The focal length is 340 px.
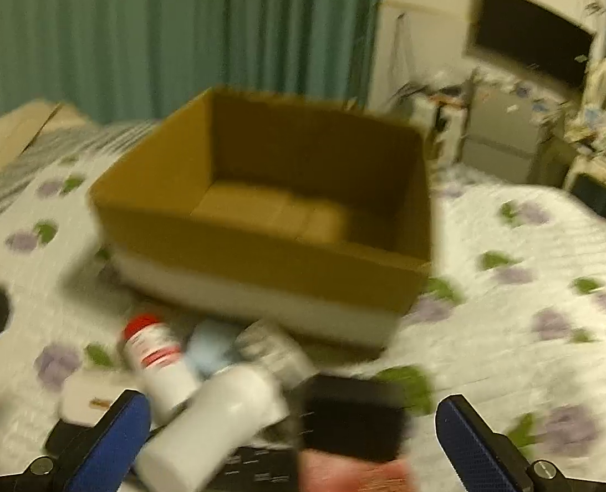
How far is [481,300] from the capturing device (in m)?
0.268

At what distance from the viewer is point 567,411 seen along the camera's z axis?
0.151 meters

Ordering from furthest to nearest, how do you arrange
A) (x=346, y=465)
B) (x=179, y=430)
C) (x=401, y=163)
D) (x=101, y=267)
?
1. (x=401, y=163)
2. (x=101, y=267)
3. (x=346, y=465)
4. (x=179, y=430)

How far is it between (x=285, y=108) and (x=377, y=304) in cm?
21.0

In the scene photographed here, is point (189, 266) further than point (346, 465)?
Yes

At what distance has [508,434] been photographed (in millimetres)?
158

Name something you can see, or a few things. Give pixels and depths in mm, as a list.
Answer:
- larger white bottle (213, 432): 145 mm
- white charger block (88, 396): 151 mm
- open cardboard box (251, 250): 179 mm
- red-capped white bottle (157, 360): 195 mm
- black-and-red box (356, 471): 161 mm

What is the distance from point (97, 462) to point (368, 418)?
14.4cm

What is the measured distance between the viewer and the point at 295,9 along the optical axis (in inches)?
68.02

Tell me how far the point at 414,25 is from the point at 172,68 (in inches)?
51.94

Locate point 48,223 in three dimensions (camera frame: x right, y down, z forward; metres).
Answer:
(-0.283, -0.036, 0.306)

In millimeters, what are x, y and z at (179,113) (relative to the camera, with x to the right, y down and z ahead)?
(-106, -119, 271)

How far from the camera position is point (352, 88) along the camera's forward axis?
6.396 ft

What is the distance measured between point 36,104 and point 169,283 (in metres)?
0.830

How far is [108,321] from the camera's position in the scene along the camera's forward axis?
0.782 ft

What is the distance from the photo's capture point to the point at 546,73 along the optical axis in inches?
55.25

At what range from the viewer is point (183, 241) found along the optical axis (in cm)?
18.5

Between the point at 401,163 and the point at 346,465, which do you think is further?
the point at 401,163
